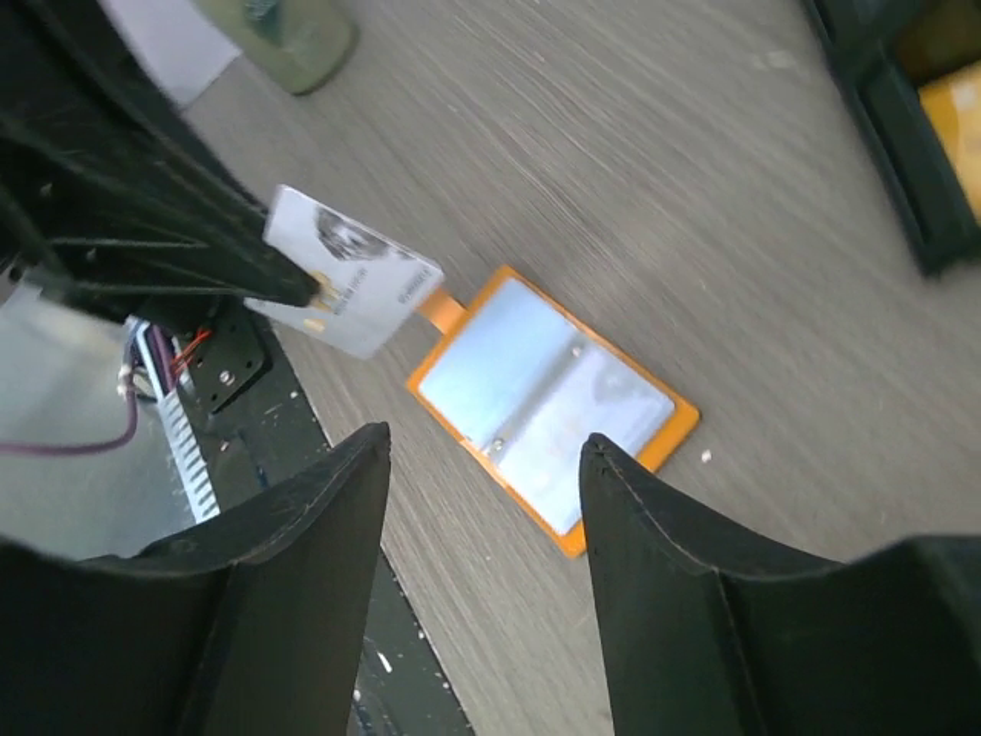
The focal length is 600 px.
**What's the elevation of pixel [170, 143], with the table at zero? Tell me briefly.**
It's 23.4 cm up.

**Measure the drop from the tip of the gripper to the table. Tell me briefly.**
The drop is 19.5 cm.

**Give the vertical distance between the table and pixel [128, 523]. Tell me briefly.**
Its height is 0.0 cm.

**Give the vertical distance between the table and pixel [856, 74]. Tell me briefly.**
It's 3.5 cm up.

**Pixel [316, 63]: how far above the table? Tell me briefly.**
It's 1.9 cm up.

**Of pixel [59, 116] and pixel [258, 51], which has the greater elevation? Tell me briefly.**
Pixel [59, 116] is higher.

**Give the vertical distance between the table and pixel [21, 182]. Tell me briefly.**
It's 25.3 cm up.

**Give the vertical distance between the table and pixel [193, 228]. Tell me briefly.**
It's 21.8 cm up.

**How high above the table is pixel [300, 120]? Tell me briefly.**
Its height is 0.0 cm.

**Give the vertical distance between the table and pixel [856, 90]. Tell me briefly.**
Its height is 3.2 cm.

